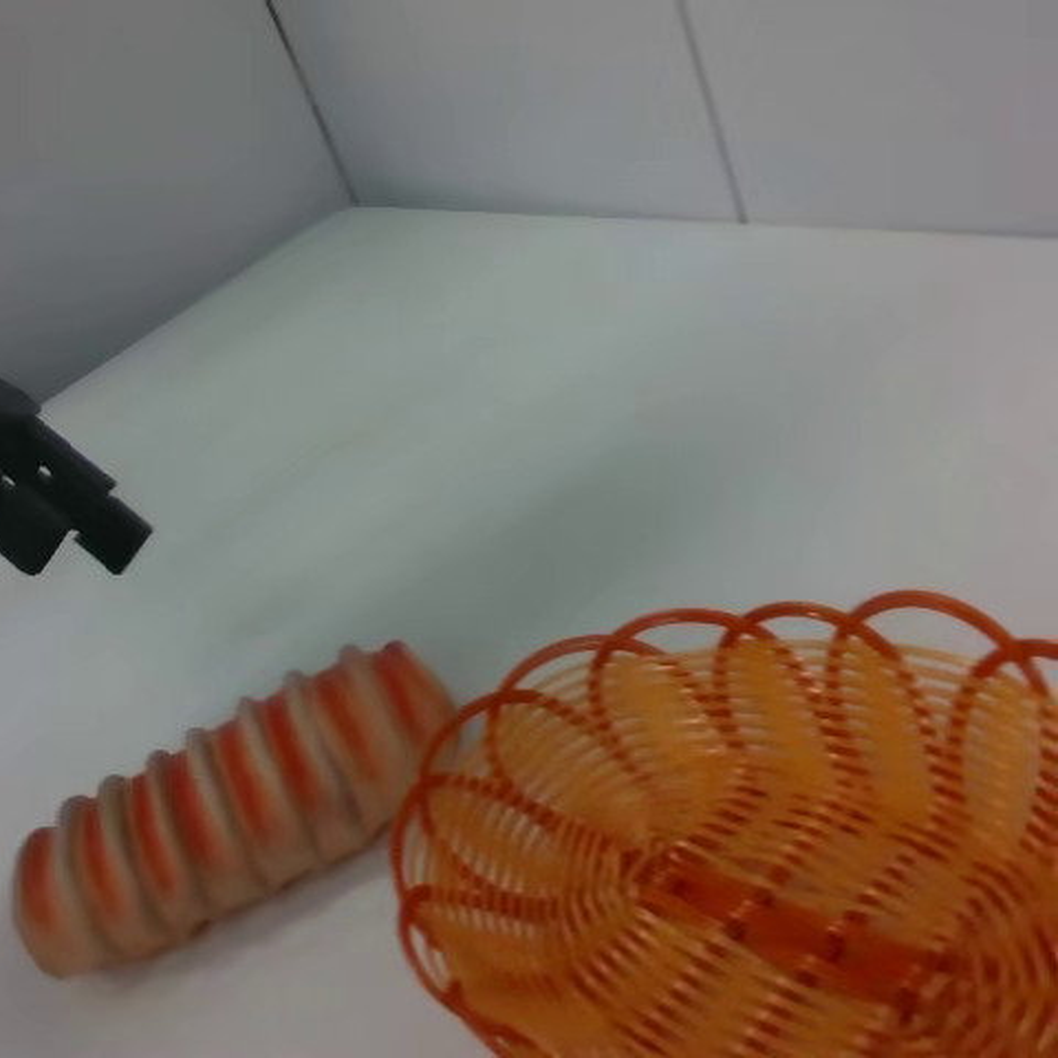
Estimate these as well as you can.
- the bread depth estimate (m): 0.383
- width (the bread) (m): 0.056
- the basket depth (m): 0.329
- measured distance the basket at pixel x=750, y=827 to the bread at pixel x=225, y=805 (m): 0.145
